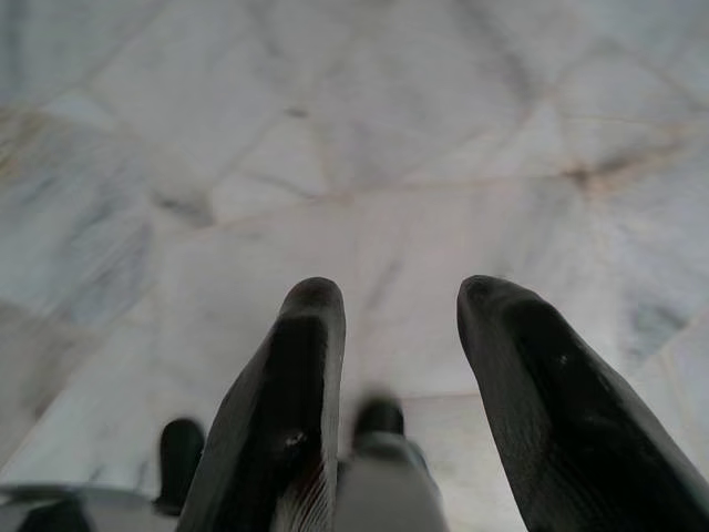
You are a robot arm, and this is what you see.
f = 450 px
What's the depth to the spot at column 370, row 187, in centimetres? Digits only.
73.0

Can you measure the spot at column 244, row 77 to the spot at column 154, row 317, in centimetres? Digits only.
45.2

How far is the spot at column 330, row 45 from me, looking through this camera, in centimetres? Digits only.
81.5

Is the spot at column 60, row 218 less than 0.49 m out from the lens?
nope

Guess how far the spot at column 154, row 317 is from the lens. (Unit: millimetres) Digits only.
699

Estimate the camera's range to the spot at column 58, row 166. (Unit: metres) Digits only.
0.814

